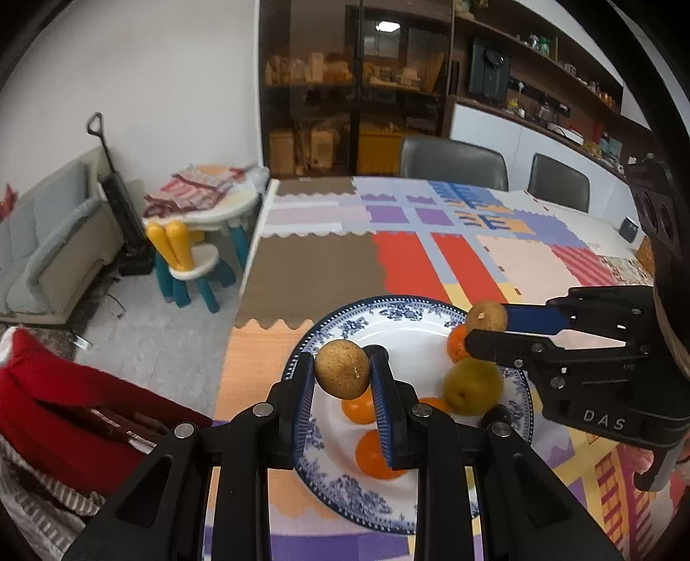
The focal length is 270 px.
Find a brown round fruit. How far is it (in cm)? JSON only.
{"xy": [341, 363], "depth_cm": 11.0}
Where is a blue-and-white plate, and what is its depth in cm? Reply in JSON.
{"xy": [413, 326], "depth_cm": 24.9}
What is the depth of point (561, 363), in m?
0.081
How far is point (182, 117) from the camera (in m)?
1.041
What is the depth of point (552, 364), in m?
0.085
